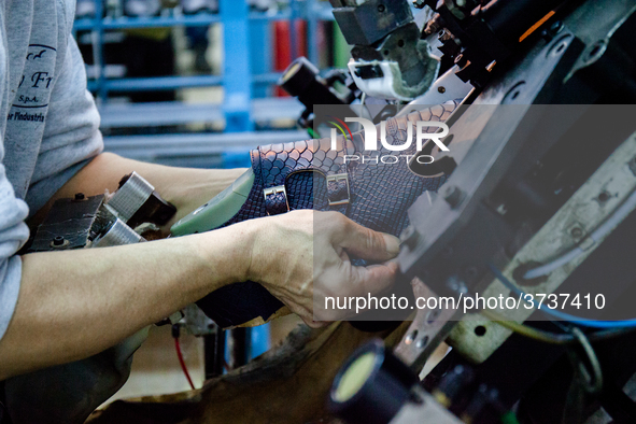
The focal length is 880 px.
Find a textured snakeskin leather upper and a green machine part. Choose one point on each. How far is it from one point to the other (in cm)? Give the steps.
Textured snakeskin leather upper: at (313, 191), depth ≈ 71.9 cm
Green machine part: at (216, 208), depth ≈ 73.7 cm
Offset in the image plane ≈ 8.2 cm
Depth offset = 73.7 − 71.9 = 1.8 cm
Total distance = √(offset in the image plane² + depth offset²) = √(8.2² + 1.8²) = 8.4 cm
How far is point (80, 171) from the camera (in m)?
0.867
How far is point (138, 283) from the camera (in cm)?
65.1
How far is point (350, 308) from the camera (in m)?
0.664
